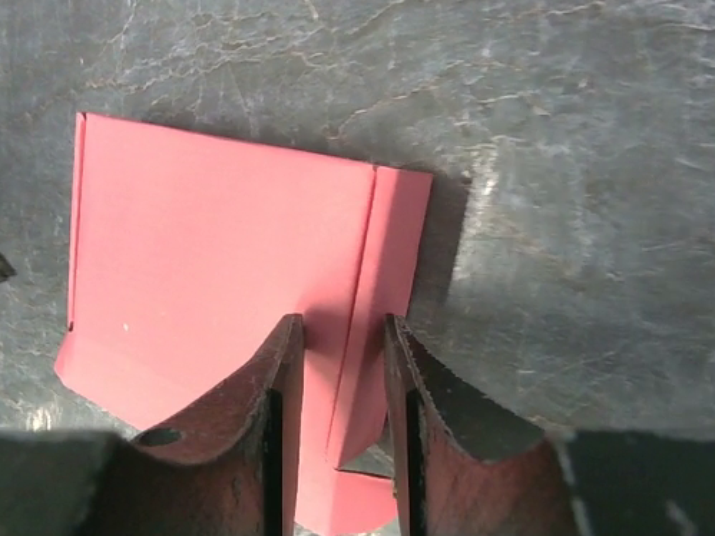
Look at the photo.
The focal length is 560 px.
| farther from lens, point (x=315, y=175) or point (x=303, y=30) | point (x=303, y=30) |
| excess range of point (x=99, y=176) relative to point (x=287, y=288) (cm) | 3.7 |
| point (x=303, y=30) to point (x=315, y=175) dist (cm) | 5.8 |
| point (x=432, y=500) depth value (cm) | 6.4 |
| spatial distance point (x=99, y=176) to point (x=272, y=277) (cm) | 8.1 |
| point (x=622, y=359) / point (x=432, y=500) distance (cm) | 9.0 |
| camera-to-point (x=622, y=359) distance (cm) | 13.5 |
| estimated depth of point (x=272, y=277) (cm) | 15.5 |
